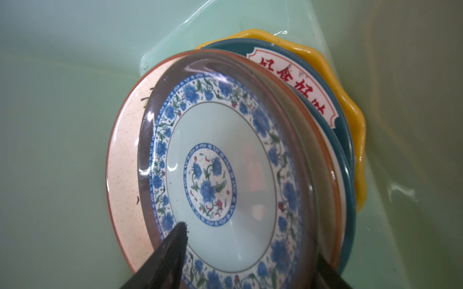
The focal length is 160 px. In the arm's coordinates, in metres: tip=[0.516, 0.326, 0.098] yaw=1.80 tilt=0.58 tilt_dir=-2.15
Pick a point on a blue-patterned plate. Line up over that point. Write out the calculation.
Blue-patterned plate: at (222, 171)
Where the gripper would land: (238, 222)
Error right in the image: about -0.013 m
Error up in the image: about 0.029 m
Image right, in the arm's axes = (cos(yaw), sin(yaw)) = (cos(1.80), sin(1.80)) = (-0.227, 0.974)
Image up, in the arm's axes = (-sin(yaw), cos(yaw)) = (-0.974, -0.227)
Move = error right * image right + error up * image up = -0.013 * (-0.227, 0.974) + 0.029 * (-0.974, -0.227) = (-0.025, -0.019) m
New position = tip + move = (0.516, 0.326) + (-0.025, -0.019) = (0.491, 0.307) m
Length of the move = sqrt((-0.025)^2 + (-0.019)^2) = 0.031 m
Already lined up (within 0.02 m)? 0.031 >= 0.02, so no
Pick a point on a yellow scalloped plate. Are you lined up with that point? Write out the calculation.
Yellow scalloped plate: at (311, 55)
Where the gripper would land: (238, 222)
Error right in the image: about 0.040 m
Error up in the image: about 0.102 m
Image right, in the arm's axes = (cos(yaw), sin(yaw)) = (cos(1.80), sin(1.80)) = (-0.227, 0.974)
Image up, in the arm's axes = (-sin(yaw), cos(yaw)) = (-0.974, -0.227)
Move = error right * image right + error up * image up = 0.040 * (-0.227, 0.974) + 0.102 * (-0.974, -0.227) = (-0.108, 0.016) m
New position = tip + move = (0.516, 0.326) + (-0.108, 0.016) = (0.408, 0.342) m
Length of the move = sqrt((-0.108)^2 + 0.016^2) = 0.109 m
Lined up (within 0.02 m)? 0.109 >= 0.02, so no
